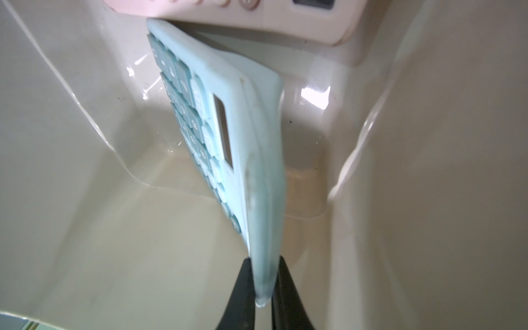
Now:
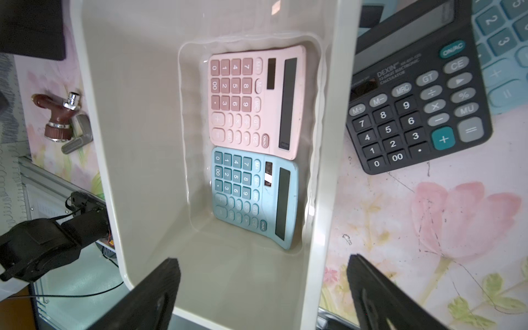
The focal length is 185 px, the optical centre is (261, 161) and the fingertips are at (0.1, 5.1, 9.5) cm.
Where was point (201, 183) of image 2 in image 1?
[129, 105]
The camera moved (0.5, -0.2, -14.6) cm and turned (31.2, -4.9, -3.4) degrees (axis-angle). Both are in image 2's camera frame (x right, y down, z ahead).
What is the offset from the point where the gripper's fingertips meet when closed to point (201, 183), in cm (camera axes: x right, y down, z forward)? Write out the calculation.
In image 1: (129, 105)
Lens distortion: small
Without the rotation = (129, 105) rotated by (-31.2, 4.9, 3.4) degrees = (154, 202)
Disparity in x = 154 - 201 = -47 px
Pixels from centre = 154 - 261 = -107 px
Depth = (focal length × move right - pixels from centre × move ahead) / disparity = (185 × 0.5 - (-107) × (-14.6)) / (-47) = (92.5 - 1562.2) / (-47) = -1469.7 / (-47) = 31.3 cm
Right of the camera ≈ -10.1 cm
Down from the camera ≈ 3.5 cm
From the fingertips = (right, down, depth) - fingertips = (-10.1, 3.5, 31.3) - (0.1, 5.1, 9.5) = (-10.2, -1.6, 21.8) cm
Between the fingers? no
